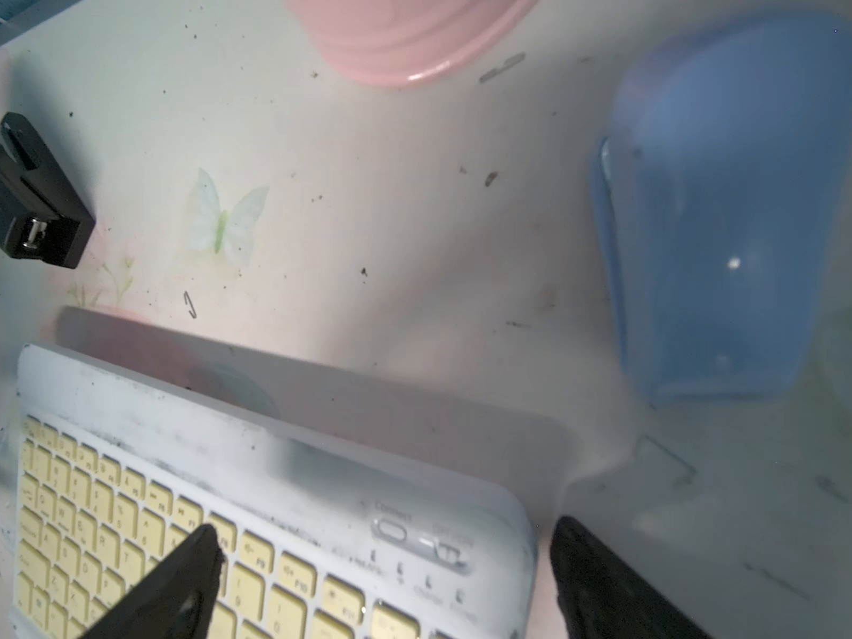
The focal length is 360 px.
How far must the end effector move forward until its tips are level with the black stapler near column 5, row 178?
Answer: I'd say 11.7 cm.
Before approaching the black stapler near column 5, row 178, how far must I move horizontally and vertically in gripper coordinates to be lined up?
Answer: You'd move 17.6 cm left and 7.2 cm up.
